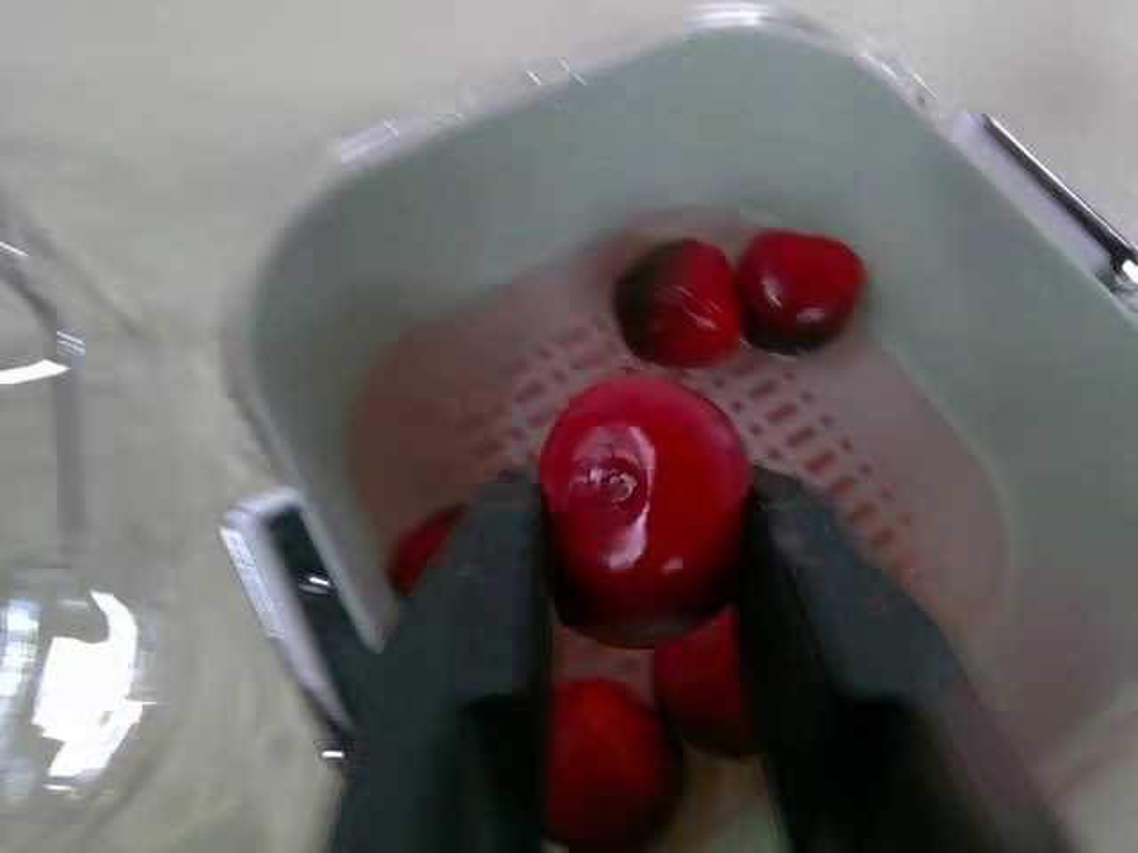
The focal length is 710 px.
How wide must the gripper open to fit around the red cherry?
0.023m
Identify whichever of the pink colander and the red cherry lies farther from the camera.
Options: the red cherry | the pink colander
the pink colander
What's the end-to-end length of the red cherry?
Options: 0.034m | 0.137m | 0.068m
0.034m
